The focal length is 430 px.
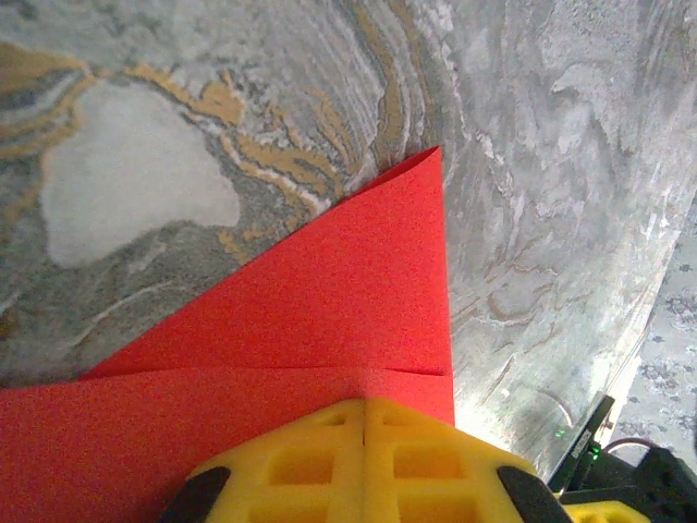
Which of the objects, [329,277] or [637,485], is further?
[637,485]

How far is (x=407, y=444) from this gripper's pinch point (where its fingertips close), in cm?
2.4

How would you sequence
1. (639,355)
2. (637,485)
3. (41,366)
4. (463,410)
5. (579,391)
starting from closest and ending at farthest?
1. (41,366)
2. (463,410)
3. (637,485)
4. (579,391)
5. (639,355)

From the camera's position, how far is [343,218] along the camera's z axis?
68 millimetres

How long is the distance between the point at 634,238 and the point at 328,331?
0.923 feet

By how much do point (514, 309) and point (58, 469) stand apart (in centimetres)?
13.6

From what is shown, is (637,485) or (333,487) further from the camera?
(637,485)

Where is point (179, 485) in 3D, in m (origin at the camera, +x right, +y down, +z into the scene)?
(-0.025, 0.032, 0.060)

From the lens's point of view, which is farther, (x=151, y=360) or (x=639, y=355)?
(x=639, y=355)

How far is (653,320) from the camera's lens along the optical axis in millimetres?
627

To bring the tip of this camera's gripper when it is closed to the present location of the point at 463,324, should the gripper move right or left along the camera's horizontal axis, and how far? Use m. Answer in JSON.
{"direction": "right", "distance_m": 0.030}

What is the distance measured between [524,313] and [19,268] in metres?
0.153

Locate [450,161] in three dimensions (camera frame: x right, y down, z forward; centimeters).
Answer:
(2.0, -2.1, 8.9)

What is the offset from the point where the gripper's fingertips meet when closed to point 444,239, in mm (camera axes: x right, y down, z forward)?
(20, -40, 5)

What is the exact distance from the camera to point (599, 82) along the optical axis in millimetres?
140

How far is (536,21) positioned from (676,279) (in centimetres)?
64.9

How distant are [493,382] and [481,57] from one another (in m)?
0.116

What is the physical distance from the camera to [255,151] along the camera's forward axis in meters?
0.055

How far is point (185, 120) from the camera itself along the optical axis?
47 mm

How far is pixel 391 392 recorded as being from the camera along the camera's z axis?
9.4cm

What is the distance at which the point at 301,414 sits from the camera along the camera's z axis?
7.5cm

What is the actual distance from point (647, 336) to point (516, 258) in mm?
638

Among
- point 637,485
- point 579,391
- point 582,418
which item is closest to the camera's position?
point 637,485

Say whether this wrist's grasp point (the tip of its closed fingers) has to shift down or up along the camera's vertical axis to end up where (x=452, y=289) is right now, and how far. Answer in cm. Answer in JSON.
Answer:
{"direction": "up", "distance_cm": 2.8}

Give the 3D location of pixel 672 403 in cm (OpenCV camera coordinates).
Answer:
(48.4, 21.5, 64.2)

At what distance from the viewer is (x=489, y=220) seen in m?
0.112

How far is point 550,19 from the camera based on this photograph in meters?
0.101
